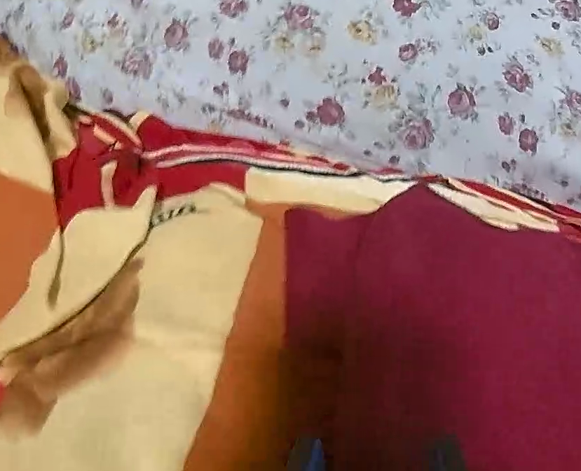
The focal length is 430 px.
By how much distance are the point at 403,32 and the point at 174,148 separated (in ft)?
0.722

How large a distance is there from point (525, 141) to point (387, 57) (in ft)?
0.461

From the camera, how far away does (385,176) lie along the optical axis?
359 millimetres

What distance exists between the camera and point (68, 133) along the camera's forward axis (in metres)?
0.343

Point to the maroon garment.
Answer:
[554, 371]

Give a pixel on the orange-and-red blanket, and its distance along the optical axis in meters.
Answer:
[50, 469], 0.144 meters

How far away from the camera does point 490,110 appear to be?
33.9 centimetres

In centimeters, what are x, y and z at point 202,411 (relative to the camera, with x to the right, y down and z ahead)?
(-4.2, 7.7, 18.0)

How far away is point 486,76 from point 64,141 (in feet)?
1.206

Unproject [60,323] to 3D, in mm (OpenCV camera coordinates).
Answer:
(-129, 40, 212)

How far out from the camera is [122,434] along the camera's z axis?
163mm

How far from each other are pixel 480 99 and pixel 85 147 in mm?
346

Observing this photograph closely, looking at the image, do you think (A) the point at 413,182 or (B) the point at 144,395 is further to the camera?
(A) the point at 413,182

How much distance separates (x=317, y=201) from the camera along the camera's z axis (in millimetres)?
331

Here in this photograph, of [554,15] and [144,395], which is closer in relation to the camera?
[144,395]

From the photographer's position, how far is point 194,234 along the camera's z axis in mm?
274

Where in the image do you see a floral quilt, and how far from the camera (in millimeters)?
[448,28], 336 millimeters

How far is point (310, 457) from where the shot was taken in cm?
9.6

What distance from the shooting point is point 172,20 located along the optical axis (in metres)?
0.362

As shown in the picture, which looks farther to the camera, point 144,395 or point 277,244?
point 277,244
